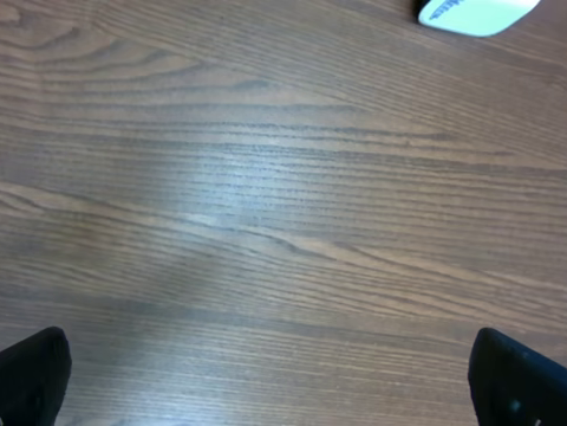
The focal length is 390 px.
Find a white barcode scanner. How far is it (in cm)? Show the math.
Location: (477, 18)
Opposite edges: (418, 18), (520, 18)
Apparent span = 520 - 418 = 102 px
Physical span ≈ 8.5 cm
Distance from the camera = focal length · physical span / apparent span = 390 · 8.5 / 102 = 32.5 cm
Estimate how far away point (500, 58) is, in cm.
37.3
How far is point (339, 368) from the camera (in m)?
0.336
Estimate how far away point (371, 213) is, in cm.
34.1
